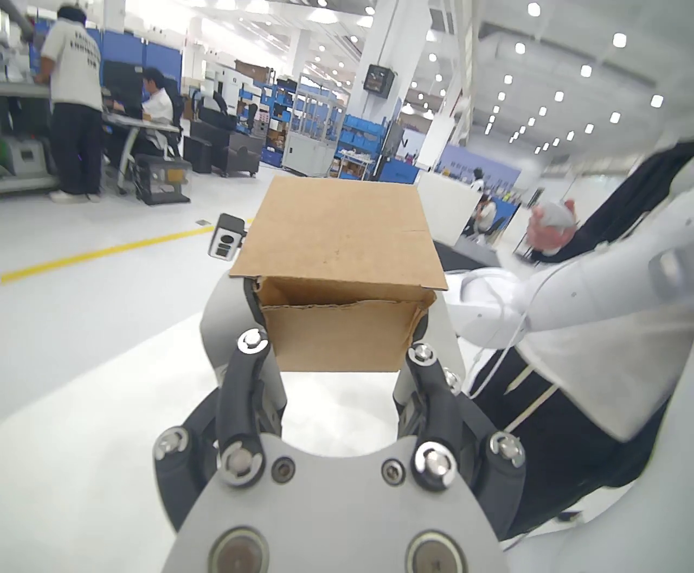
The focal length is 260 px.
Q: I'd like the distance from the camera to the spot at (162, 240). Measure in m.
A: 2.12 meters
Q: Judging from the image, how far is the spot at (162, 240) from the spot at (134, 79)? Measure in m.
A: 1.49 meters
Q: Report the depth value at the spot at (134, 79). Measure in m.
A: 2.11 meters
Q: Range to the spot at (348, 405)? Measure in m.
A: 0.57 meters
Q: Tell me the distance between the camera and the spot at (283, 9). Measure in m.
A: 5.47 meters
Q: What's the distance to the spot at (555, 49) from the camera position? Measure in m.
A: 4.47 meters
